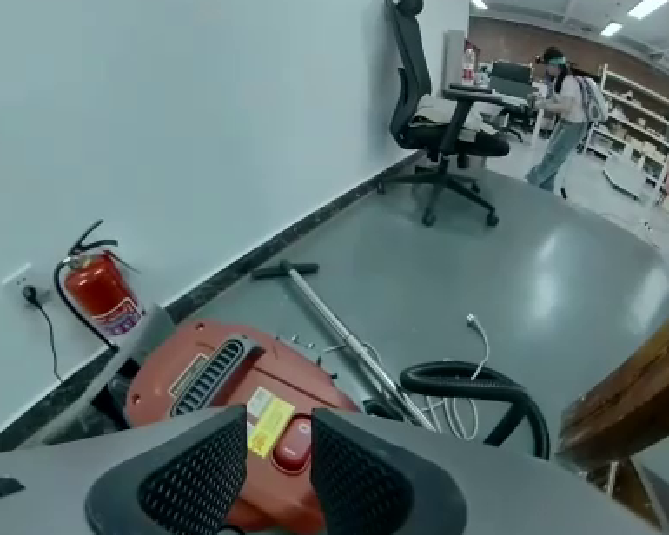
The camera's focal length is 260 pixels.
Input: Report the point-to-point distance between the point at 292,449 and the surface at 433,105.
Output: 148.2 cm
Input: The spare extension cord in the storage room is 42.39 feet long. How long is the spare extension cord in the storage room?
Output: The spare extension cord is 42.39 feet long.
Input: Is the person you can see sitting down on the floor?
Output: No, the person is standing.
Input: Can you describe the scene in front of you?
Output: I see a red vacuum cleaner on a grey floor beside a pale wall, with its metal tube and black hose lying nearby and a fire extinguisher against the wall. Further back there is a black office chair, and beyond it a person wearing a backpack stands near some white shelves.
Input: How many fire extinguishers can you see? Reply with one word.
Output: One
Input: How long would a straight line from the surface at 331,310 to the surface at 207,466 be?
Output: 83.6 cm
